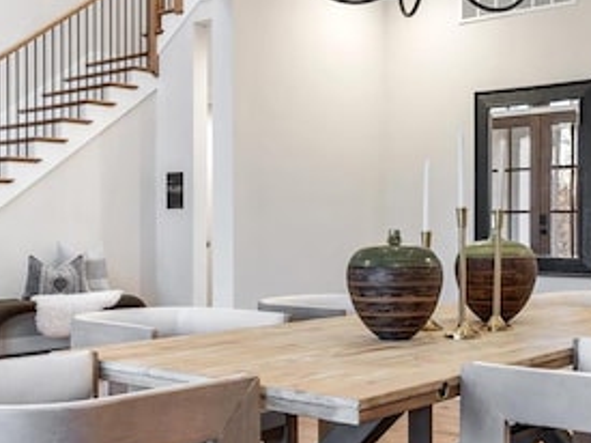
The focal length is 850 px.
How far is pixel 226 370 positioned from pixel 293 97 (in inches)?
126

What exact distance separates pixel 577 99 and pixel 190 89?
350 cm

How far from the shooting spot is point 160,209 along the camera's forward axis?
7.45 m

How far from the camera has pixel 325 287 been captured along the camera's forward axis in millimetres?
5075

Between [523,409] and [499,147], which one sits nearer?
[523,409]

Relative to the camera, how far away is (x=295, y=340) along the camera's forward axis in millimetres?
2287

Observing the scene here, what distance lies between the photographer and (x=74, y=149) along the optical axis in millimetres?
7628

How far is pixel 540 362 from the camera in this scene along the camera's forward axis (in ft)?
6.31

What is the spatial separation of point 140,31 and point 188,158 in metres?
2.19

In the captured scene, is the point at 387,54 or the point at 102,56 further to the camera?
the point at 102,56

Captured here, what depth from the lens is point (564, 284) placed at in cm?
469

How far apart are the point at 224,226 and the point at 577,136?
2.01 m

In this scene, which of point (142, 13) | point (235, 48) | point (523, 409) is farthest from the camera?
point (142, 13)

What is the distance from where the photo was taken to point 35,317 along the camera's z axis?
667 cm

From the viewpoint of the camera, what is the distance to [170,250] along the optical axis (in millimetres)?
7304

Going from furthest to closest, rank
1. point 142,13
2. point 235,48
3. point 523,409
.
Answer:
point 142,13 > point 235,48 > point 523,409

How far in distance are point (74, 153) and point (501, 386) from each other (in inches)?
258

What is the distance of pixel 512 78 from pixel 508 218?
2.68ft

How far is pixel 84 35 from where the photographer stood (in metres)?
8.80

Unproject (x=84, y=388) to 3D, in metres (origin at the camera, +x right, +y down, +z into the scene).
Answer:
(-0.45, 0.36, 1.87)

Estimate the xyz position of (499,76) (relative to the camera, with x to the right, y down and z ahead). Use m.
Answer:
(1.21, -0.86, 4.91)

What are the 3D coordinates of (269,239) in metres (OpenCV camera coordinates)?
(-0.13, 0.10, 4.72)
